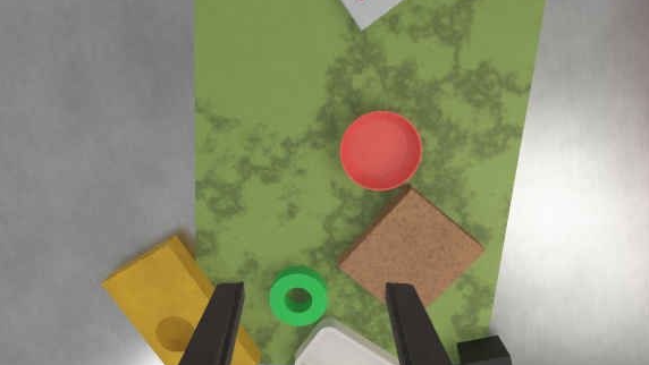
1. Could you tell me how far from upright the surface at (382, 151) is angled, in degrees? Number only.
90
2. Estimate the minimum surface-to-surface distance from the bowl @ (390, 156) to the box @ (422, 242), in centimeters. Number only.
1
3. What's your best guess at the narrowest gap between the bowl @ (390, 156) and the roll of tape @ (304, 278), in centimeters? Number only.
12
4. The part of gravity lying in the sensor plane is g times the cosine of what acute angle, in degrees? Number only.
73
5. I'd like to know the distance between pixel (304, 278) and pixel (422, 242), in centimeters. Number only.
13
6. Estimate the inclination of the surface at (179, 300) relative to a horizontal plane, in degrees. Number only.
0
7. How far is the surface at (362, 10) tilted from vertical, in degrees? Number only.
90
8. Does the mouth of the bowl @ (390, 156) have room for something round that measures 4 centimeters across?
yes
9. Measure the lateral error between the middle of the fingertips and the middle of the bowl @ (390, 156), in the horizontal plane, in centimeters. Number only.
7
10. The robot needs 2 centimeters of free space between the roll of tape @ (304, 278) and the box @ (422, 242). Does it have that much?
yes
